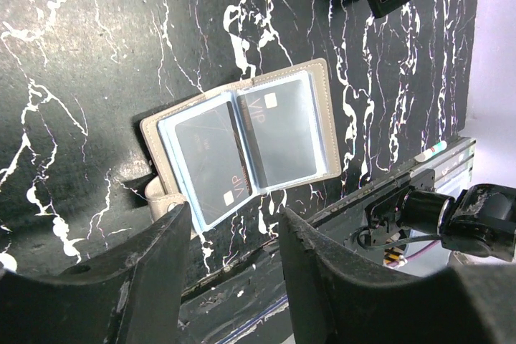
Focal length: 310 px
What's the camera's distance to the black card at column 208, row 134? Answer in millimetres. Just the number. 229
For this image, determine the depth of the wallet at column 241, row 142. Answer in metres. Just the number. 0.25
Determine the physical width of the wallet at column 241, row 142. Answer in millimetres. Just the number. 99
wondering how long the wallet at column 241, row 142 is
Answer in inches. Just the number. 6
